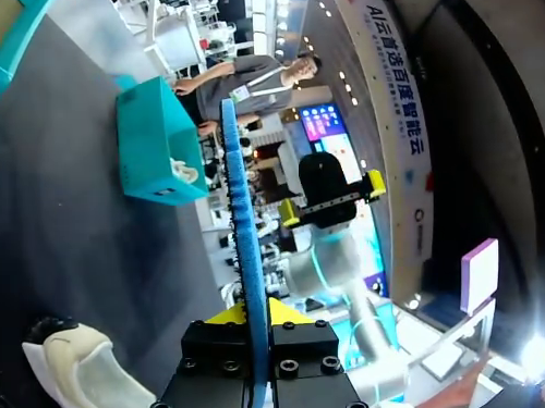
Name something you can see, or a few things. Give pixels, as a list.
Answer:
- sneaker (79, 374)
- insole (242, 217)

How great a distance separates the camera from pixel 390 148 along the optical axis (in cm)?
505.8

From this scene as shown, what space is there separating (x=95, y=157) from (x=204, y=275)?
698 millimetres

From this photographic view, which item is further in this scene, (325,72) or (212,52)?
(325,72)

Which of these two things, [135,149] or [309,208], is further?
[135,149]

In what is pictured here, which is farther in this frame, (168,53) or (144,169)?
(168,53)

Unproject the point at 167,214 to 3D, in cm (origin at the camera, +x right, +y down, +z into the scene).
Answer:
(-35.0, 3.5, 71.4)

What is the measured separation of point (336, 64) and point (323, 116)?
72.06 inches

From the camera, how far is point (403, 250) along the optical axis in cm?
515.2

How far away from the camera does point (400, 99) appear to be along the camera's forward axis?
4.844 m

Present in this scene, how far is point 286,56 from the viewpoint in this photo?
21.575 feet

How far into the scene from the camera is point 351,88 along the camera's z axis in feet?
19.723

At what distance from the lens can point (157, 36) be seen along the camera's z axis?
0.963 meters

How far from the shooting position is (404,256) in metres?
5.150

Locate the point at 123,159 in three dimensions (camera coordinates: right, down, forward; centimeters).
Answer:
(-35.7, -11.1, 46.6)

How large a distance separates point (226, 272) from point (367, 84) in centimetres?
537.4

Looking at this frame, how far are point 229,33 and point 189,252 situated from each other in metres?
5.843

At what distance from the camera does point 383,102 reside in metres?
4.912
